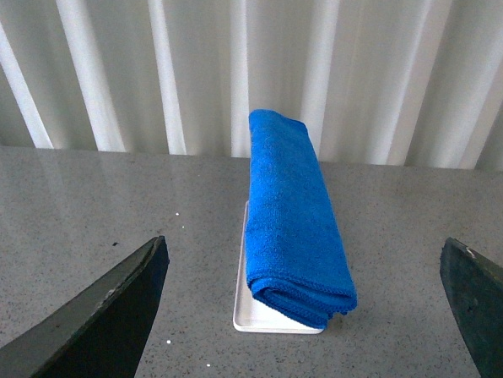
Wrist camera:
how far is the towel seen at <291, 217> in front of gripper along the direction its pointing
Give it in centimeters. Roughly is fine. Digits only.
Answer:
21
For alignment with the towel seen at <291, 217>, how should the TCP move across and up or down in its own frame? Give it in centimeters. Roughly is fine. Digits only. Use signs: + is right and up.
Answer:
[1, -14]
